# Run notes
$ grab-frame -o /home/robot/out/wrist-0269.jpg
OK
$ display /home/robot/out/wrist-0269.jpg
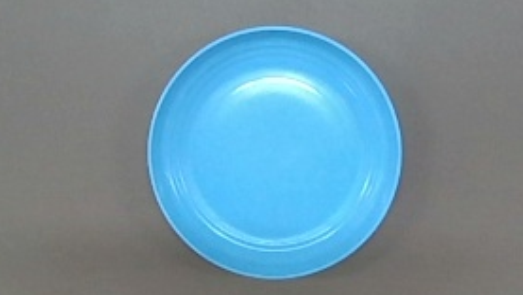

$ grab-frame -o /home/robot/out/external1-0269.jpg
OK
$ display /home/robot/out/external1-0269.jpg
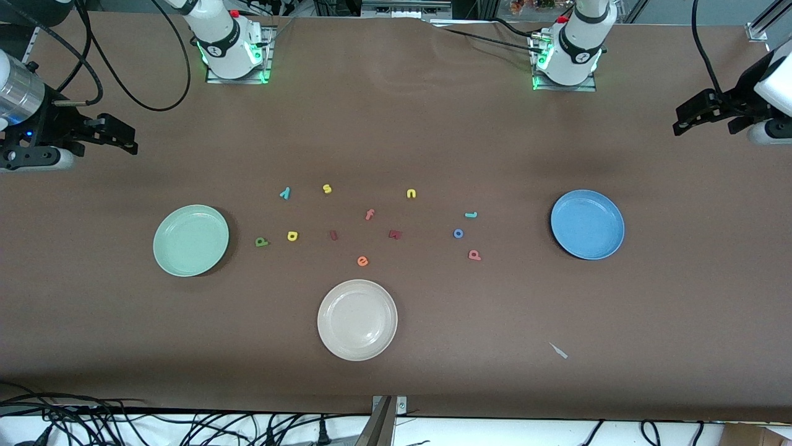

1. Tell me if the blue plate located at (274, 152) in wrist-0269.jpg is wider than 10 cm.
Yep.
